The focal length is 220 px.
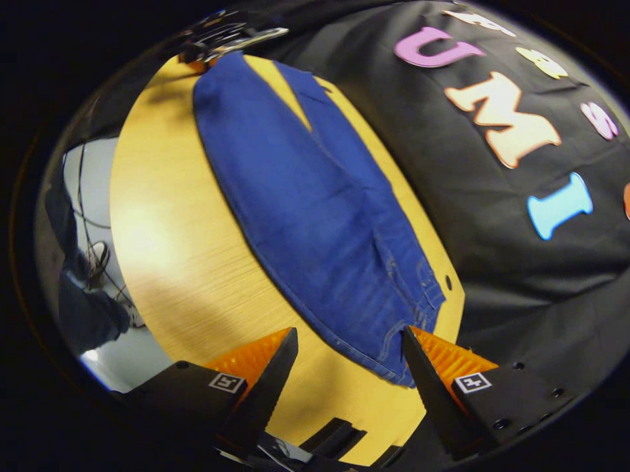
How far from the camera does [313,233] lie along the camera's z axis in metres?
0.271

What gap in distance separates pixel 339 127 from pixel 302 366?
57.0 cm

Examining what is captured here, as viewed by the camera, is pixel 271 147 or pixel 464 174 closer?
pixel 271 147

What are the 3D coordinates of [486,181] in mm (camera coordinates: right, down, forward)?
(533, -209, 477)

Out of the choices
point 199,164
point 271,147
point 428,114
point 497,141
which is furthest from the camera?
point 428,114

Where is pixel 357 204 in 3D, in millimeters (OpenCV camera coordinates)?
(75, -65, 363)

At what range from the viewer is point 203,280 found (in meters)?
0.171

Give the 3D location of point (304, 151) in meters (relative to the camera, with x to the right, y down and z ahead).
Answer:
(-0.023, -0.162, 0.327)

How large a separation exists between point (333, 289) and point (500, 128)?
0.724 metres

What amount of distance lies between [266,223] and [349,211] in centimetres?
15.4

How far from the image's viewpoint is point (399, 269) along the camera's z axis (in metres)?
0.367

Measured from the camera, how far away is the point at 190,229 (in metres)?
0.181

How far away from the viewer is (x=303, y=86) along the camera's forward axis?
47.3cm

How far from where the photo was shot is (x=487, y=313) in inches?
23.67

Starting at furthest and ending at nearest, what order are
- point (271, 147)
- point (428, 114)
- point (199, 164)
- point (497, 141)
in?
1. point (428, 114)
2. point (497, 141)
3. point (271, 147)
4. point (199, 164)

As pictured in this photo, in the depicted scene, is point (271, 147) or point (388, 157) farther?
point (388, 157)

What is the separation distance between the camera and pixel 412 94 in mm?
523

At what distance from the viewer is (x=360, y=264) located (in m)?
0.303

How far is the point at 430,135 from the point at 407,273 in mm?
546

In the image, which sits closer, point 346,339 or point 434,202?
point 346,339

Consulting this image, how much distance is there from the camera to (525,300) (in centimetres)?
46.9

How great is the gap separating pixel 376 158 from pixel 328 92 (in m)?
0.376

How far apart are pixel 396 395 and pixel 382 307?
0.185 metres
